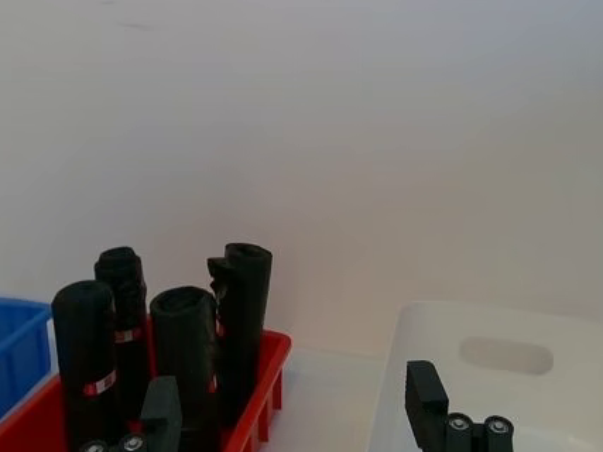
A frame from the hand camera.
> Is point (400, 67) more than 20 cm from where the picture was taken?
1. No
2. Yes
2. Yes
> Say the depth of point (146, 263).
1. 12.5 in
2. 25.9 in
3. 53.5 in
2. 25.9 in
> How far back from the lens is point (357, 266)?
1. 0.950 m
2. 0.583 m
2. 0.583 m
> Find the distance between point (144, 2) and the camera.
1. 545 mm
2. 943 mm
1. 545 mm
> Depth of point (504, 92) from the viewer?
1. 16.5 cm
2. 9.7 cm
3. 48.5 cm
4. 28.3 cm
3. 48.5 cm
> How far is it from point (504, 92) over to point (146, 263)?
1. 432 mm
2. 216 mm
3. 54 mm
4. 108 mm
1. 432 mm
